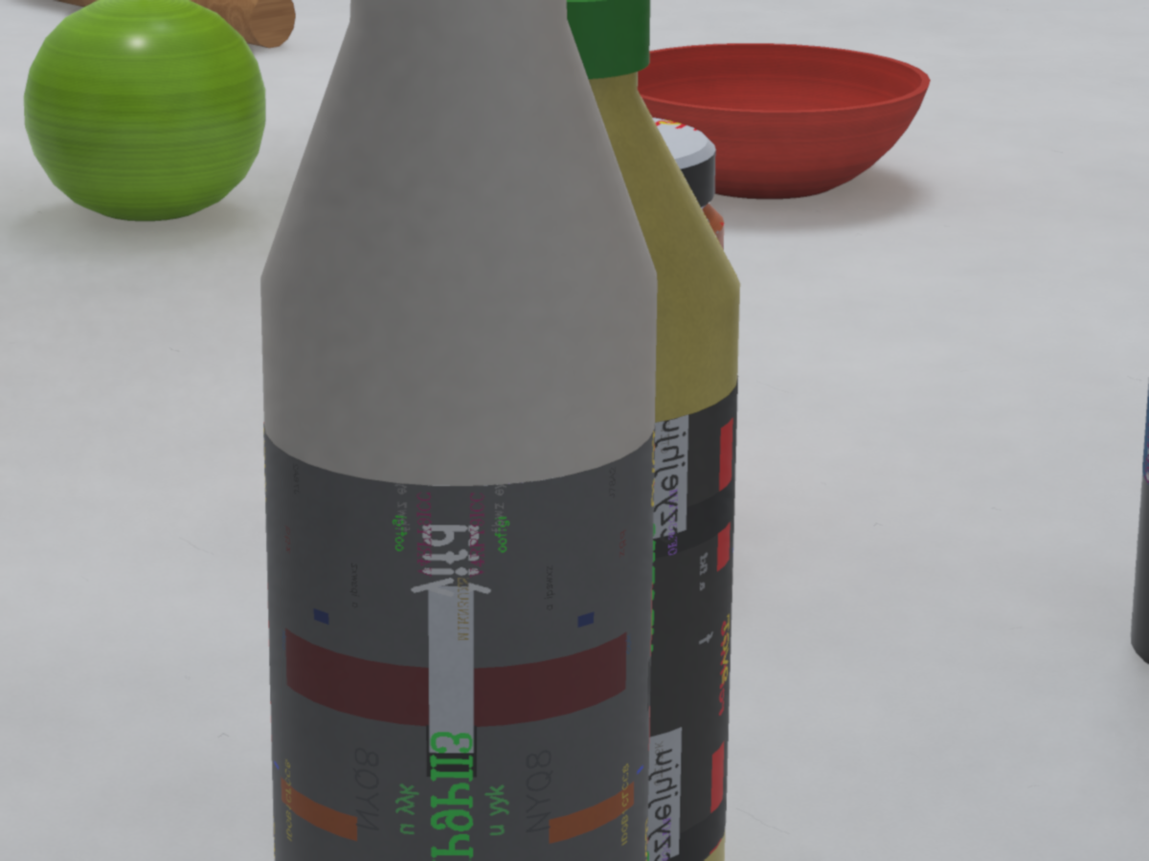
Check whether the distance from the camera to the bowl at pixel x=784, y=138 exceeds 2000 mm. Reply YES or NO.
NO
Looking at this photo, what's the depth of the spot at pixel x=576, y=359? Roughly is fine. Reply in plain English.
The spot at pixel x=576, y=359 sits 441 mm from the camera.
the depth at the spot at pixel x=372, y=741? Roughly is fine. Reply in plain English.
From where the picture was taken, the spot at pixel x=372, y=741 is about 456 mm away.
